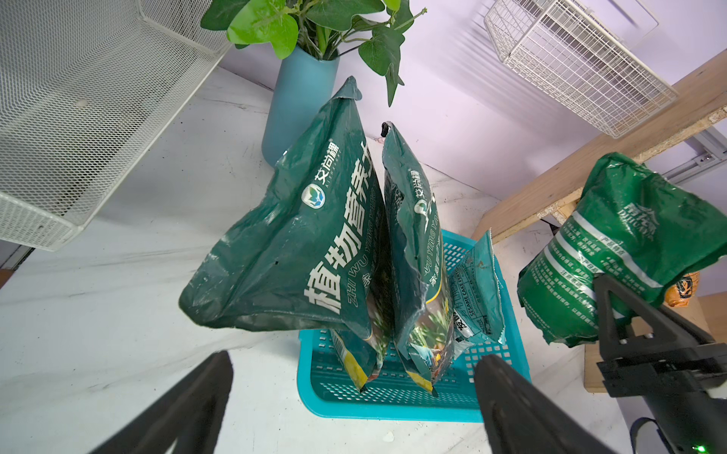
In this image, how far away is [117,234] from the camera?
0.33 metres

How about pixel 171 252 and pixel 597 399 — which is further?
pixel 597 399

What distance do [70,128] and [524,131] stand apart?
2.573 feet

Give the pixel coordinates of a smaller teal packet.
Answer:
[478,299]

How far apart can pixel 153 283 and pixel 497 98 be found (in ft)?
2.28

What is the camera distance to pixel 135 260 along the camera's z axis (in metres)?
0.33

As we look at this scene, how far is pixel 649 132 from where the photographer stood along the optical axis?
14.83 inches

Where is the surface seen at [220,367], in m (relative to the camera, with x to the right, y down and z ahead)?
(-0.048, 0.046, 0.088)

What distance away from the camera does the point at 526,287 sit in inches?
13.61

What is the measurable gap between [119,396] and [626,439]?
0.93 metres

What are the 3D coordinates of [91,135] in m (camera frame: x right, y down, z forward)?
(-0.269, -0.083, 0.255)

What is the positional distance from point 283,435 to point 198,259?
242 mm

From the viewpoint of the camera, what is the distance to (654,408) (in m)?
0.22

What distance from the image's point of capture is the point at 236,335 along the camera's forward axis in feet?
1.11

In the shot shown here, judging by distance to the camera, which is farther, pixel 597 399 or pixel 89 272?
pixel 597 399

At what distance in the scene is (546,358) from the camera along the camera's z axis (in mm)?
571

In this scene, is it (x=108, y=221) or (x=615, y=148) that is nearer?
(x=108, y=221)

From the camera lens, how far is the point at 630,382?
0.23m
